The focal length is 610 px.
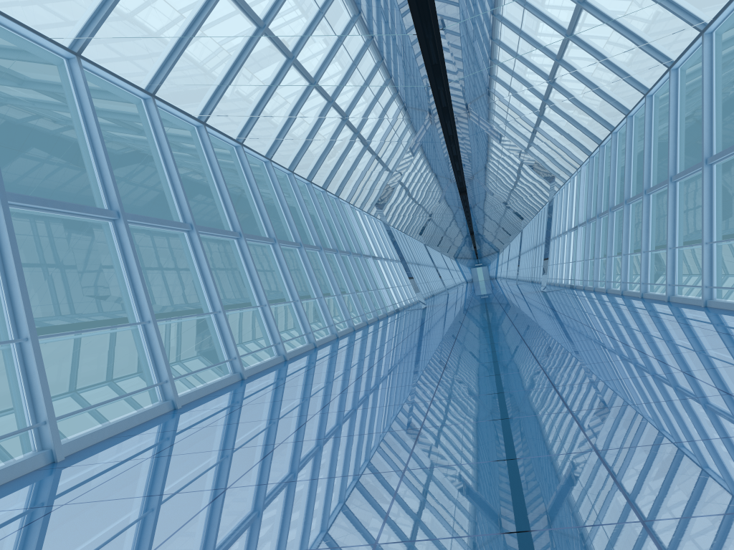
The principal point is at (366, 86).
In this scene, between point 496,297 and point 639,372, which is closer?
point 639,372

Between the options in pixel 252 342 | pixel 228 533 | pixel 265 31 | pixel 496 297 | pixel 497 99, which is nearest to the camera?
pixel 228 533

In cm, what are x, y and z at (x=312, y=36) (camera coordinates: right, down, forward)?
(-62, -58, 701)

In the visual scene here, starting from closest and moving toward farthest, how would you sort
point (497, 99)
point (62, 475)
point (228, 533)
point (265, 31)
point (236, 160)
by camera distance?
point (228, 533) < point (62, 475) < point (265, 31) < point (497, 99) < point (236, 160)

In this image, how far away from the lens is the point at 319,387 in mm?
6774

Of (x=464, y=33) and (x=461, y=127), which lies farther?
(x=461, y=127)

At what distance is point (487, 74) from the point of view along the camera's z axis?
347 inches

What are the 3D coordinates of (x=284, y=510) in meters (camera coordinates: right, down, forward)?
(-0.39, 2.04, 2.91)

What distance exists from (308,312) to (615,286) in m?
13.7

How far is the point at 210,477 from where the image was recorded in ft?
12.1

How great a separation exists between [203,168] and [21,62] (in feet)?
72.1

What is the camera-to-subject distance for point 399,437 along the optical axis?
400cm

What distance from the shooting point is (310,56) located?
303 inches

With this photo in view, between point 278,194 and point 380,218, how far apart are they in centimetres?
1056

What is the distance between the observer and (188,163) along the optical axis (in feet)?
119

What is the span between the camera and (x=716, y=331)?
6.77m

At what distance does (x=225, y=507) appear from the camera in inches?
121

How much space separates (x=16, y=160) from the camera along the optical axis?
44037mm

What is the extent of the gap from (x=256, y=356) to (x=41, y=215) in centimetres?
2275

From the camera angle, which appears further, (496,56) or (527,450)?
(496,56)

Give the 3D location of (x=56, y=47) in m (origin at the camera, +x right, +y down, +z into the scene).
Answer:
(-4.02, -0.50, 7.86)

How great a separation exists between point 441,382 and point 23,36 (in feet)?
20.5

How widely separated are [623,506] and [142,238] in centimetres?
3692
